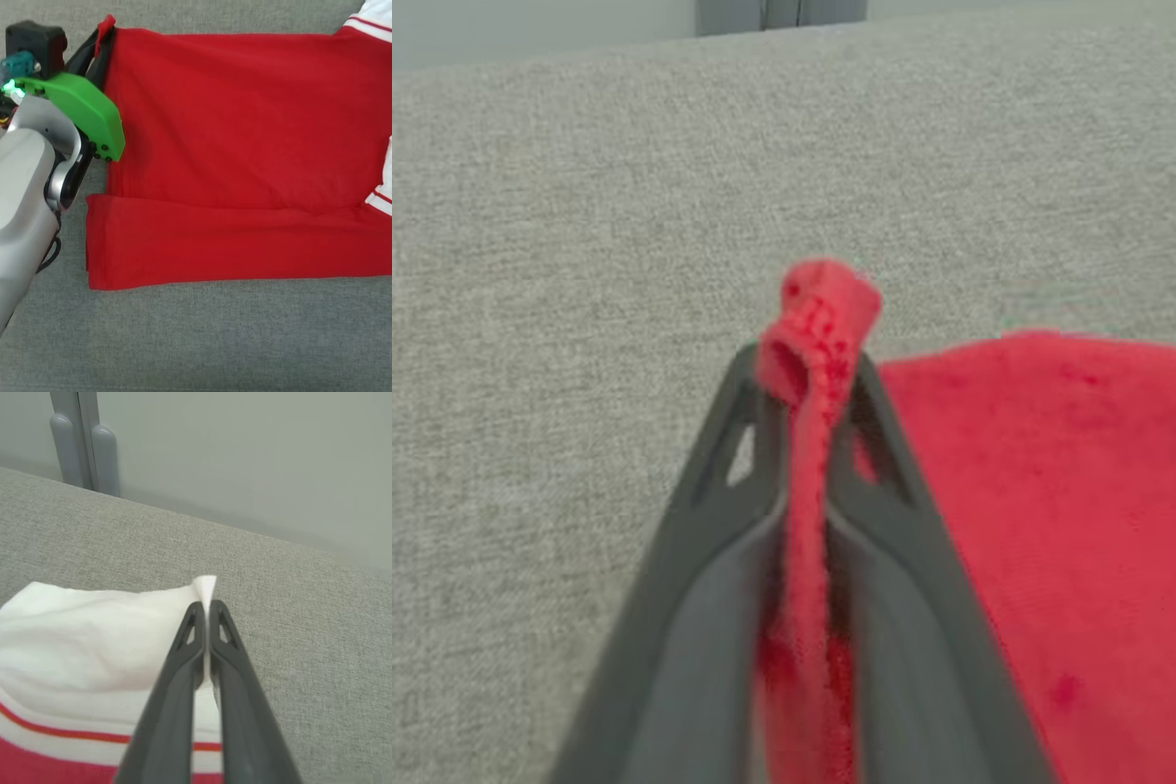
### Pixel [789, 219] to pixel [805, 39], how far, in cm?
approximately 8.0 cm

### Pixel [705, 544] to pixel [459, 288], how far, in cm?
approximately 12.0 cm

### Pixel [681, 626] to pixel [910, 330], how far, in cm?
approximately 11.4 cm

